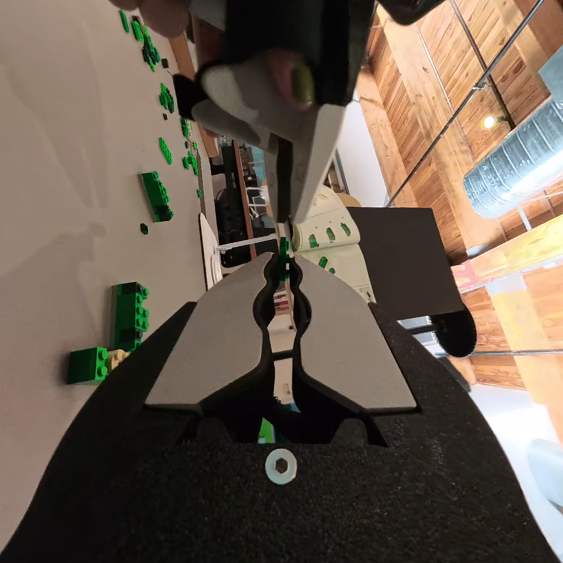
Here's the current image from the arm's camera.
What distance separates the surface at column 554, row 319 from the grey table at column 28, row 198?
369.6 cm.
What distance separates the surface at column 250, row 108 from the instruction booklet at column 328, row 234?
46.0 cm.
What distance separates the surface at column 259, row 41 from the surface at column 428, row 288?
68.5 cm.
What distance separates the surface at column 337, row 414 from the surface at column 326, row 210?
56.0 cm.
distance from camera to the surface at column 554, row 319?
258.7 cm.
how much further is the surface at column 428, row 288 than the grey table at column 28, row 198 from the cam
53.8 cm.
